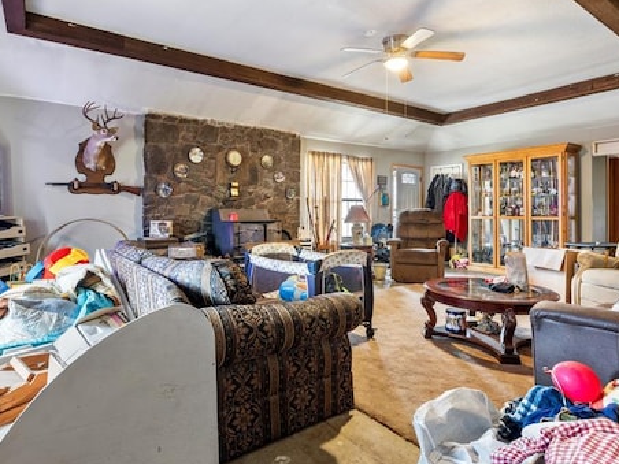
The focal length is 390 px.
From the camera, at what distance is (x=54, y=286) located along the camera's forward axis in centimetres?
238

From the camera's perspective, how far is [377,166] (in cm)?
726

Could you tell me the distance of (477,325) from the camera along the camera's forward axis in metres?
3.35

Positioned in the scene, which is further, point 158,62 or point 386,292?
point 386,292

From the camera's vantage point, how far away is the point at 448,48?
3678 mm

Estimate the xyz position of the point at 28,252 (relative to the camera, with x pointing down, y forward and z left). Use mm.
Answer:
(199, 3701, 2770)

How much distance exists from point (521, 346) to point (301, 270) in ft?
5.63

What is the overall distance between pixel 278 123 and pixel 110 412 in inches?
198

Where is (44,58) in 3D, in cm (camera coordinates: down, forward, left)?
(-160, 338, 244)

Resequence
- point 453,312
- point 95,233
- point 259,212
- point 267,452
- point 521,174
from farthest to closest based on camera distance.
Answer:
point 521,174
point 259,212
point 95,233
point 453,312
point 267,452

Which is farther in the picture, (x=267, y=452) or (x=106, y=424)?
(x=267, y=452)

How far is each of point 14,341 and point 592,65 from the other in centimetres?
554

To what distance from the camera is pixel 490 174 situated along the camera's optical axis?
266 inches

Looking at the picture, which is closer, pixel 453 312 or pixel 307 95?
pixel 453 312

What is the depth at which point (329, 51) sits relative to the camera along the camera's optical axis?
12.1ft

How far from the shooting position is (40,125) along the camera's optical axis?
3978 millimetres

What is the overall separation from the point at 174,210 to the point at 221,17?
2.57 meters

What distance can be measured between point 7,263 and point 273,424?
3150 millimetres

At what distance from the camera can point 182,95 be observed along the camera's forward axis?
4.44 m

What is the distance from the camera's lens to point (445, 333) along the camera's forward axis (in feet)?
10.8

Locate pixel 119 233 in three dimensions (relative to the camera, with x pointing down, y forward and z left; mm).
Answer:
(11, 4544, 2266)

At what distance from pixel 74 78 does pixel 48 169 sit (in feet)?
3.35

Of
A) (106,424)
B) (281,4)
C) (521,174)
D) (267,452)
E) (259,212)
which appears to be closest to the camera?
(106,424)
